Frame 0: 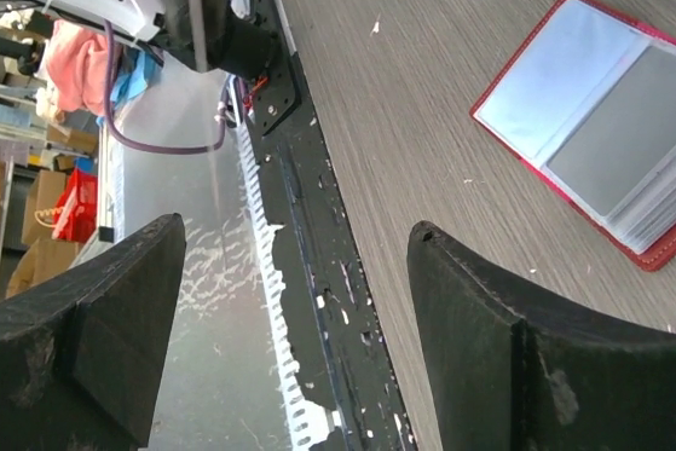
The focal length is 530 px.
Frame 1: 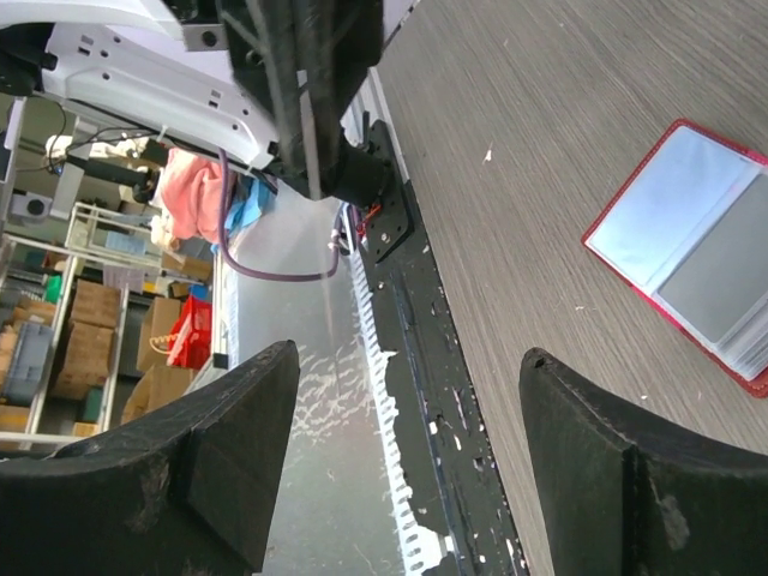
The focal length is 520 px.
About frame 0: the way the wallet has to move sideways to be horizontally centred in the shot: left.
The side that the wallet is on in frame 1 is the right.
